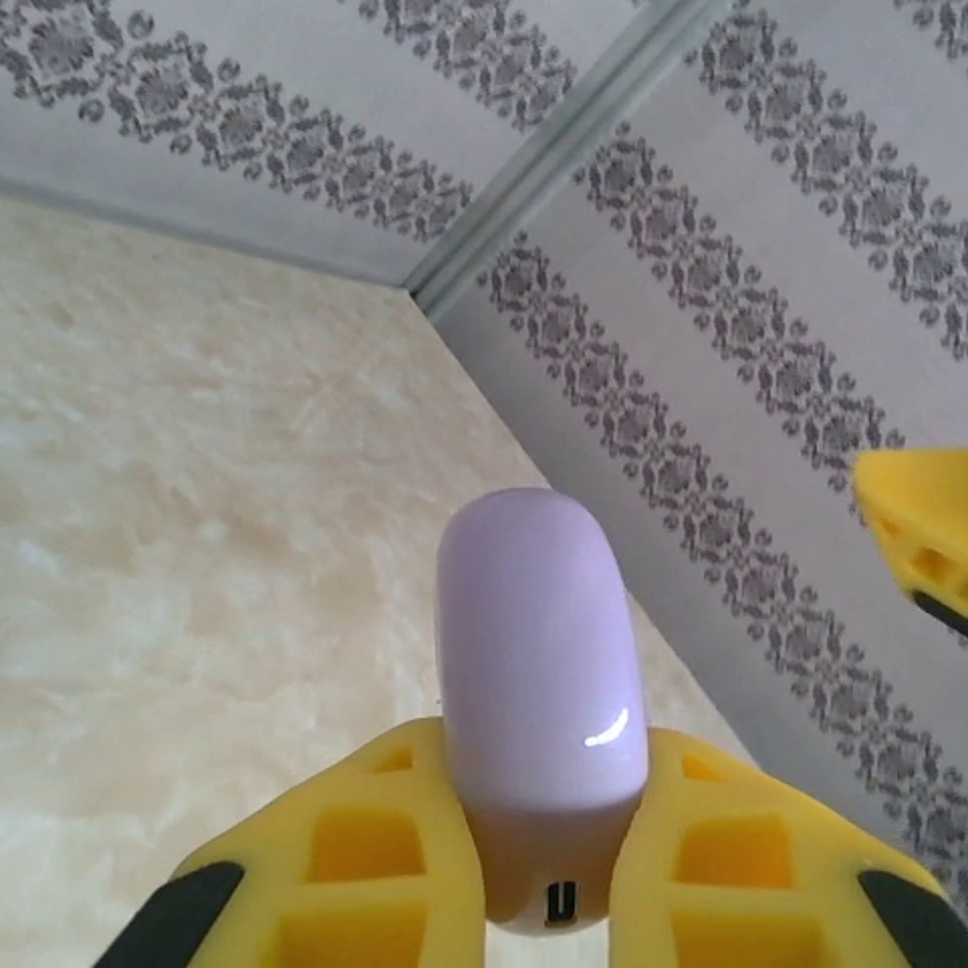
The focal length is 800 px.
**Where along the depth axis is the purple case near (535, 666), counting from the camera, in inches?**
around 2.9 in

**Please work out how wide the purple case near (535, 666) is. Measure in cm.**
around 2.0 cm

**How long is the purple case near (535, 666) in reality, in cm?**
around 4.4 cm

